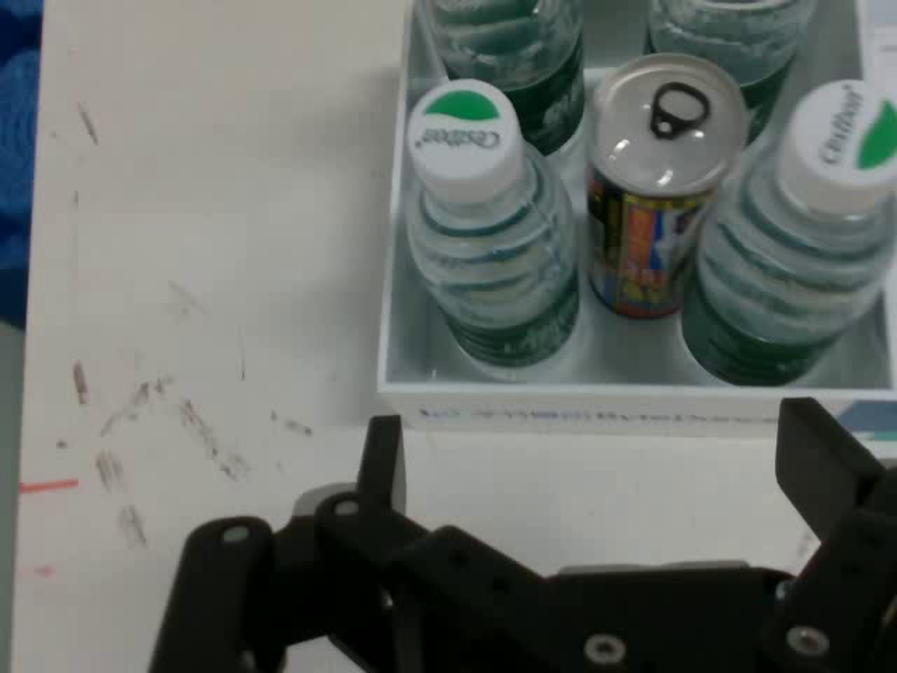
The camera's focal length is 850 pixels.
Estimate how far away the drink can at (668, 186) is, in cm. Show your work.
True span ≈ 4.3 cm
Edge pixels: (591, 183), (717, 188)
Span in pixels = √((717 − 591)² + (188 − 183)²) = 126 px
Distance = focal length × true span / span in pixels = 850 × 4.3 / 126 = 29.0 cm
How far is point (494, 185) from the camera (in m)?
0.245
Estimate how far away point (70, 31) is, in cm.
52.2
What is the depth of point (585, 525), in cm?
38.7
